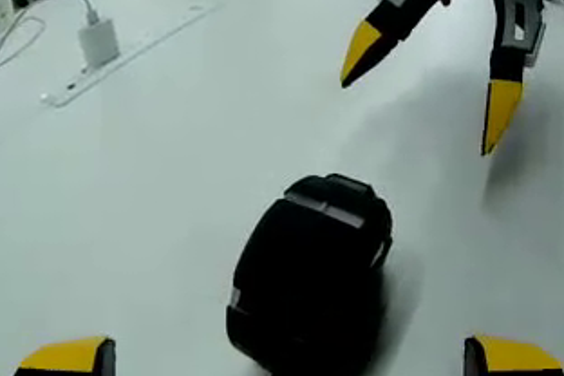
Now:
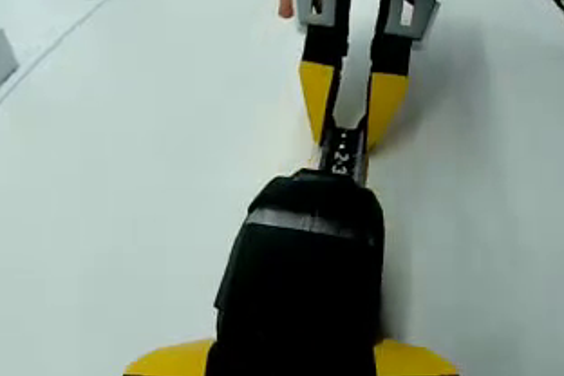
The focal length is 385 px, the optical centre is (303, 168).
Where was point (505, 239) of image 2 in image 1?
[514, 280]
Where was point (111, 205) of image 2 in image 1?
[182, 183]
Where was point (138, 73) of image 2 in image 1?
[228, 82]
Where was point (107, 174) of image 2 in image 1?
[184, 159]
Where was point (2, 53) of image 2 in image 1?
[107, 39]
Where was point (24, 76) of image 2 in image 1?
[123, 64]
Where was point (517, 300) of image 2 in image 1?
[512, 336]
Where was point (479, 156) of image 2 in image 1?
[509, 205]
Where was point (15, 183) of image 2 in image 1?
[100, 149]
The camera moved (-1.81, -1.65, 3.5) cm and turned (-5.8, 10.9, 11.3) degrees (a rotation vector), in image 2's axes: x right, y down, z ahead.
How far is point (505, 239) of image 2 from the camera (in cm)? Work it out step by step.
Same point in image 1: (514, 280)
Lens distortion: too large to triangulate
Estimated depth ~ 19.9 cm
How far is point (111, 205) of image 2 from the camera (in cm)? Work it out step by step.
Same point in image 1: (182, 183)
Lens distortion: too large to triangulate
Estimated depth ~ 22.2 cm
